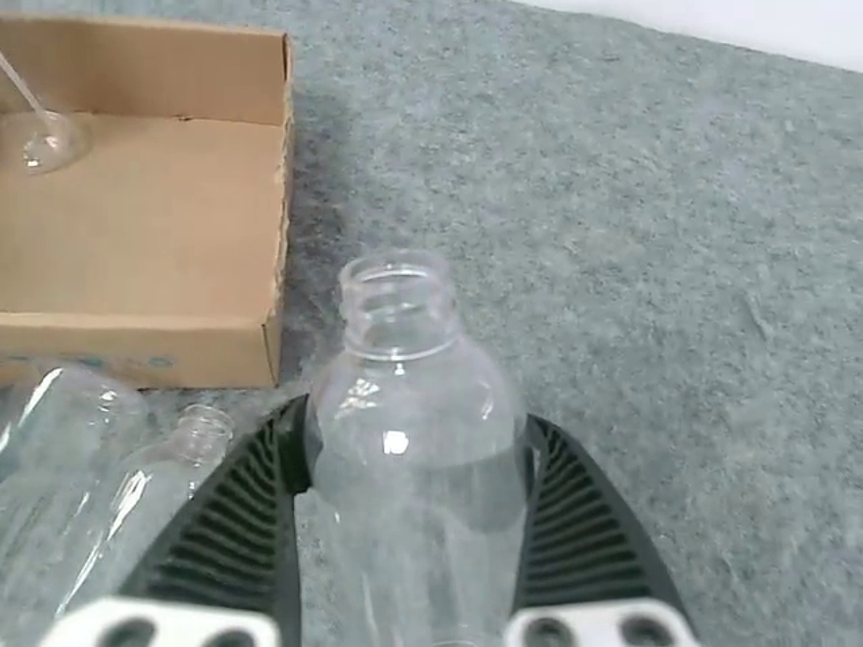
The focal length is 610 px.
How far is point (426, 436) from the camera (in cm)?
11.6
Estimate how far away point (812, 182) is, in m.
0.344
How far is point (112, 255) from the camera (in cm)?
27.2
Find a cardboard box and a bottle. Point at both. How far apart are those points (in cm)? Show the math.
Cardboard box: pixel (142, 252), depth ≈ 27.4 cm
Bottle: pixel (421, 461), depth ≈ 11.5 cm
Difference across the image ≈ 14.4 cm
Depth difference = 27.4 - 11.5 = 15.9 cm
Total distance = √(difference across the image² + depth difference²) = √(14.4² + 15.9²) = 21.5 cm
